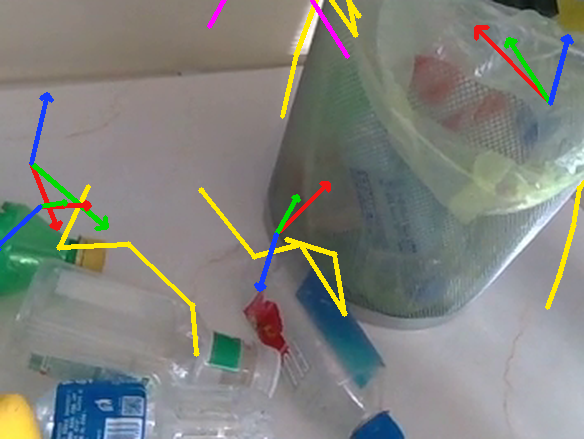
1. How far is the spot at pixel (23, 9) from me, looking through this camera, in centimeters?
57.2 cm
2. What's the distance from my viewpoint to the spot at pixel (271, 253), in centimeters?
54.6 cm
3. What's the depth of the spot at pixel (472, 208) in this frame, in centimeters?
40.5 cm
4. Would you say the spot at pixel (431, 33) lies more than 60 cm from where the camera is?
No
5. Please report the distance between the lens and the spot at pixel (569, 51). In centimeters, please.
31.4 cm
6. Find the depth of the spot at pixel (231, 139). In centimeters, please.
63.2 cm
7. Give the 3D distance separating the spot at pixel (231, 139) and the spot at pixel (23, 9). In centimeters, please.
21.2 cm
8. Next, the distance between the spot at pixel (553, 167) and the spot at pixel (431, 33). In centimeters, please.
11.8 cm
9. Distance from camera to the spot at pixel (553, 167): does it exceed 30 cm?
Yes
